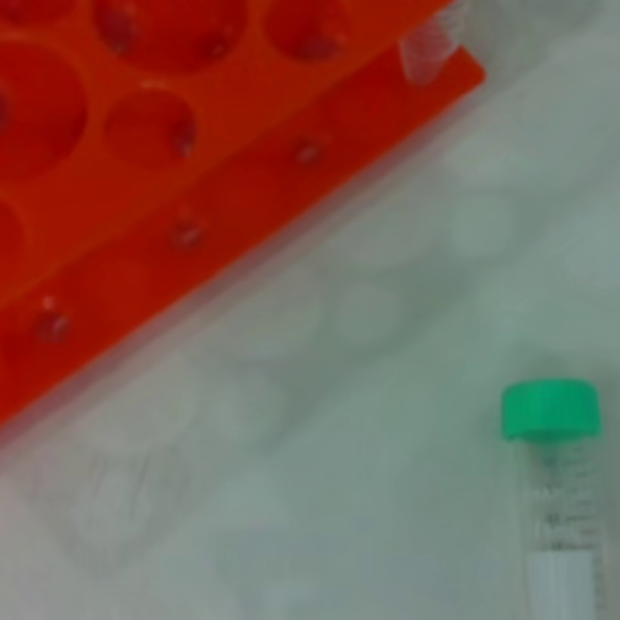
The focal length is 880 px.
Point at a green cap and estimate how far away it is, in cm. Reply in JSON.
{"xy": [541, 409], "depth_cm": 18.3}
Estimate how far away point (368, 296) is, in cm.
20.0
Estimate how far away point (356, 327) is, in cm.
19.7
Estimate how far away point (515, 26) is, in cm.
22.4
